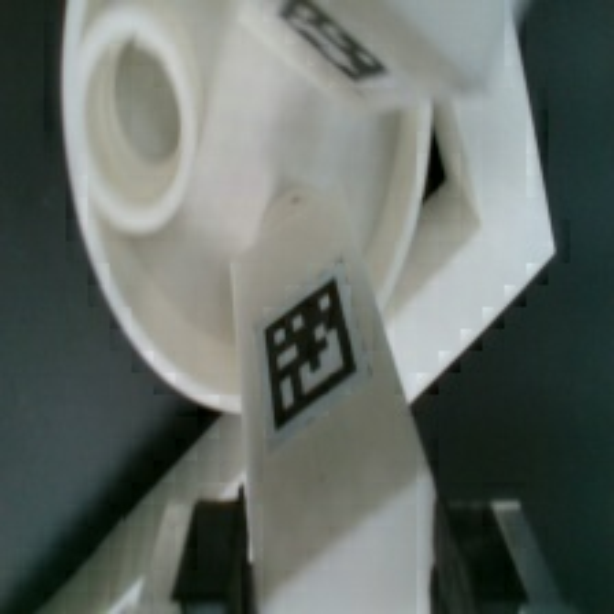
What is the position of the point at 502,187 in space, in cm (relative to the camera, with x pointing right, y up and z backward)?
(6.0, 2.0, -13.7)

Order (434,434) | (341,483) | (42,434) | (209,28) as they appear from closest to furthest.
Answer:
(341,483)
(209,28)
(42,434)
(434,434)

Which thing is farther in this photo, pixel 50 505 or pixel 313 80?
pixel 50 505

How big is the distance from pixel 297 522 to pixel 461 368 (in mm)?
135

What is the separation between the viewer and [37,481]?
176mm

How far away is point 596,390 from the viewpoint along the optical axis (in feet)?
0.655

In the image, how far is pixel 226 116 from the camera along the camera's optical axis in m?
0.142

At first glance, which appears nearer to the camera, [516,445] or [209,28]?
[209,28]

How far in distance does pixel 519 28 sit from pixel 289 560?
0.459 ft

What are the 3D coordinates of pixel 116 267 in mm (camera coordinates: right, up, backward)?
(-59, 6, -131)

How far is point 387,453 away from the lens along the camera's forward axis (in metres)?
0.072

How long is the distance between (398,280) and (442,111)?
0.116 ft

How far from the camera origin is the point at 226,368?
14.5 centimetres

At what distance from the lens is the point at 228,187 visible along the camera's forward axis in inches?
5.79

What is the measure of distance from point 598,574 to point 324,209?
0.208 metres

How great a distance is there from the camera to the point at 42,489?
178 millimetres

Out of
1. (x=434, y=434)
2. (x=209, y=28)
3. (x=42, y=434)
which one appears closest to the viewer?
(x=209, y=28)

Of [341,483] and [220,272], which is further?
[220,272]

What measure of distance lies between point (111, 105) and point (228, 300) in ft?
0.166

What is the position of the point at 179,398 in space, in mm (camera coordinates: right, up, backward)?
(-53, -22, -175)

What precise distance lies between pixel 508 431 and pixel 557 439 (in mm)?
26

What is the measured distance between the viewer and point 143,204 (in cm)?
13.3

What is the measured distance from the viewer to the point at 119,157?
0.137m
